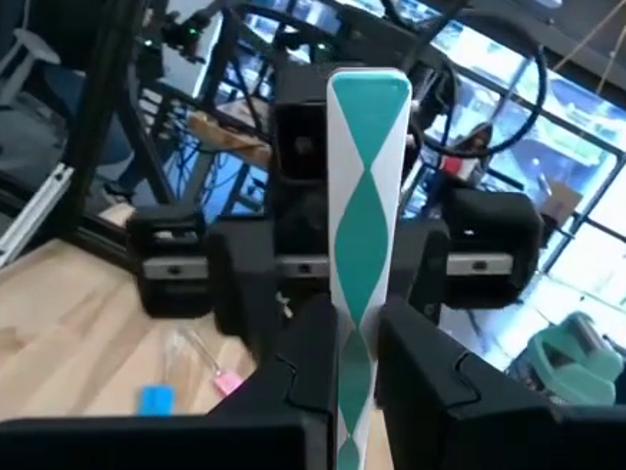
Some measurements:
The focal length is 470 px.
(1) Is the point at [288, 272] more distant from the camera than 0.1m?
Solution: Yes
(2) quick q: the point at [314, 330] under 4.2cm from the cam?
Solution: No
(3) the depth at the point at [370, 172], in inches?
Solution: 3.3in
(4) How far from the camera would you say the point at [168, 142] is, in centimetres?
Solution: 175.2cm
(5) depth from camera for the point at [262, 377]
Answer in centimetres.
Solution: 6.8cm
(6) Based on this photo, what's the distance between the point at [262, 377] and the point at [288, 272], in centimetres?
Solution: 14.3cm
